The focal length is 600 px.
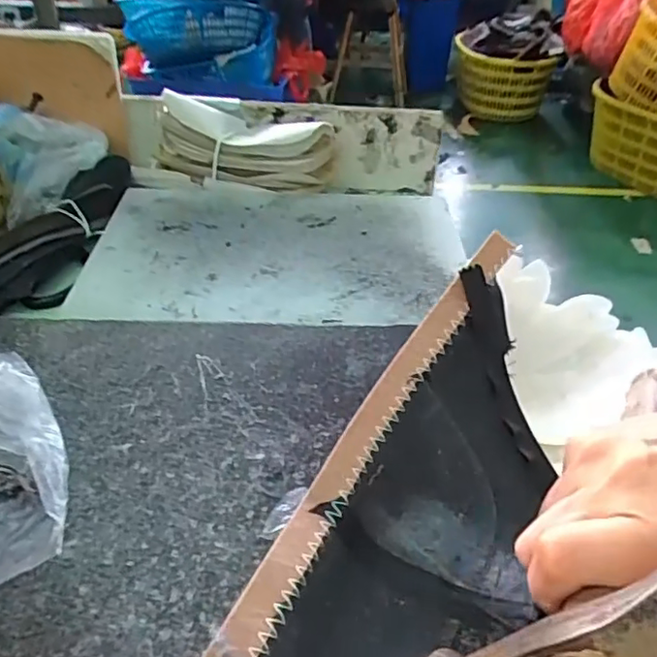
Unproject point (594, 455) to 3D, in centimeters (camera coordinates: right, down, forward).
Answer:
(10.1, 4.8, 22.9)

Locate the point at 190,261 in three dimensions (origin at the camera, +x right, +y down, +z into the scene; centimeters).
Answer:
(-10.6, -5.1, 46.1)

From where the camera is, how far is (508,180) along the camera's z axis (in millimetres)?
2315

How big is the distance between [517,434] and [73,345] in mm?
272

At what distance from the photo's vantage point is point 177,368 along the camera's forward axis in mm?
368

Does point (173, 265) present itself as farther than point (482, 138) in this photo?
No

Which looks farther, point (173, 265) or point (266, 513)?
point (173, 265)

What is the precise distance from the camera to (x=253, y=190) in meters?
0.547

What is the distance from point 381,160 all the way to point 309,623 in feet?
1.545

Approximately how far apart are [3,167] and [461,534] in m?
0.489

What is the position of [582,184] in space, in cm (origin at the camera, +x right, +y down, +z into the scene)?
(98.5, -55.7, 233.3)

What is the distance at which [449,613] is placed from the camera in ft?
0.816

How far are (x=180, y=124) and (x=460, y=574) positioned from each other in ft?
1.443

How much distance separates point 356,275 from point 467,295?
152 mm

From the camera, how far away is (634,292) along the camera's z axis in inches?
72.16

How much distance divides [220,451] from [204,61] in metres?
1.820

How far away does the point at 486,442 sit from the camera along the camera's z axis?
0.977 feet

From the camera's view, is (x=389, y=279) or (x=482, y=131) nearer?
(x=389, y=279)

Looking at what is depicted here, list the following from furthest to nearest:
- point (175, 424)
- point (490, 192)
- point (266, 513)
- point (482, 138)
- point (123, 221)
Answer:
point (482, 138), point (490, 192), point (123, 221), point (175, 424), point (266, 513)

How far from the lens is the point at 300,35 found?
83.50 inches

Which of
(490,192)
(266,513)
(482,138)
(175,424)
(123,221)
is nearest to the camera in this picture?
(266,513)

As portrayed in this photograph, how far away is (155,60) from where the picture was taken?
2.012 m

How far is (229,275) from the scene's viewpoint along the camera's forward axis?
0.448m
